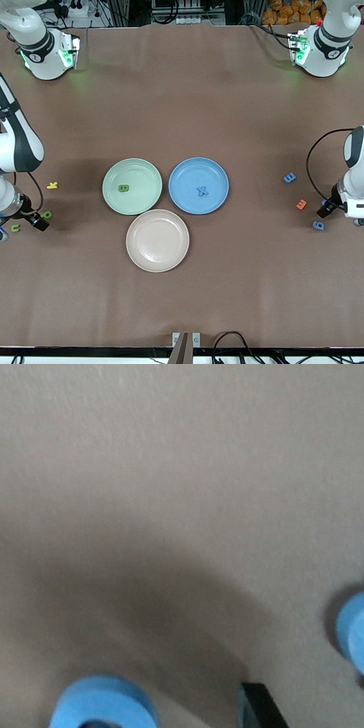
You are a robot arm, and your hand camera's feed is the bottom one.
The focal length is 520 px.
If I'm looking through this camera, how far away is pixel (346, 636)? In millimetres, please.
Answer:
146 millimetres.
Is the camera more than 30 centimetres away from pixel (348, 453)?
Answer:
No.
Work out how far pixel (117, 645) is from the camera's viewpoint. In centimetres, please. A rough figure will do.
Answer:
15 centimetres.
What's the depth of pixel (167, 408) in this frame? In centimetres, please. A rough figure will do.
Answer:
14 centimetres.
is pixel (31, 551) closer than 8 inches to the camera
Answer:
Yes.
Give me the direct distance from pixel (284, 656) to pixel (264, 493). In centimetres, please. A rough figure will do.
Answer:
5 centimetres.
